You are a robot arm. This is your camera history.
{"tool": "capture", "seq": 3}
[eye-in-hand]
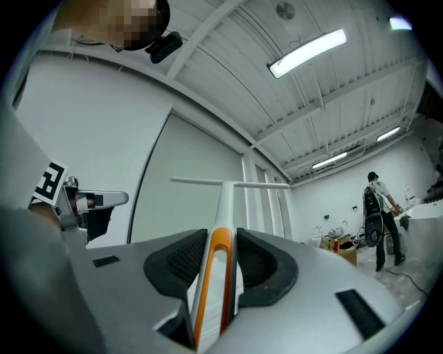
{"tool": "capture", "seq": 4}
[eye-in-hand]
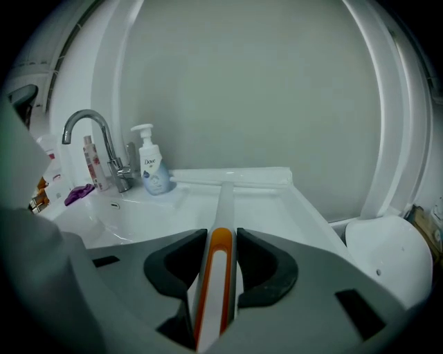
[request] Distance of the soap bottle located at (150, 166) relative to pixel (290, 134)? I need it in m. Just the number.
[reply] 0.44
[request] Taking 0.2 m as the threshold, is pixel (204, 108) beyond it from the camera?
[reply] yes
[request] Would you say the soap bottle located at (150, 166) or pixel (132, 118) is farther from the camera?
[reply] pixel (132, 118)
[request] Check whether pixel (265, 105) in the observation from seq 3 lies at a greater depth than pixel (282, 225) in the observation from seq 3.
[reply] no
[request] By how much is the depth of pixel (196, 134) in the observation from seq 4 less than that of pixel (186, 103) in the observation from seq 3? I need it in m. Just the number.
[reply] 0.87
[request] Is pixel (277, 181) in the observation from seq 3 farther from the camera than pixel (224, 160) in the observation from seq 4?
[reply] yes
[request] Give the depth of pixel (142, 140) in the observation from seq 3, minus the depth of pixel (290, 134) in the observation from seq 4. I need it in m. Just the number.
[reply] 0.40
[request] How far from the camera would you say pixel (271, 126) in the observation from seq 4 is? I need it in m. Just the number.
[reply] 0.33
